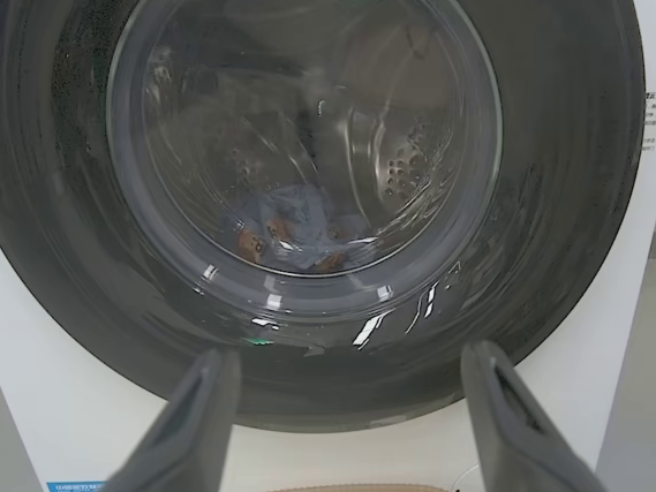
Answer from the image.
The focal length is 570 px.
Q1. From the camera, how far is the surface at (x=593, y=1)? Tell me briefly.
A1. Depth: 33.7 cm.

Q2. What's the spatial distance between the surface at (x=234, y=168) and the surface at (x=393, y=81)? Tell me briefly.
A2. Just about 14.8 cm.

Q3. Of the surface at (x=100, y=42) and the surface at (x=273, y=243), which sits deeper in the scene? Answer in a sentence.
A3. The surface at (x=273, y=243) lies farther out.

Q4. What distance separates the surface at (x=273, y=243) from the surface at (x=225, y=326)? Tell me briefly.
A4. 8.2 cm or so.

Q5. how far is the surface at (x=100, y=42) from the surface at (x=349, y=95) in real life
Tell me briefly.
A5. roughly 17.9 cm

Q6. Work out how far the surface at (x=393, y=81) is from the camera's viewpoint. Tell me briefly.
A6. Close to 43.0 cm.

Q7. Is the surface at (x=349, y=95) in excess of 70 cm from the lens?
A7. No.

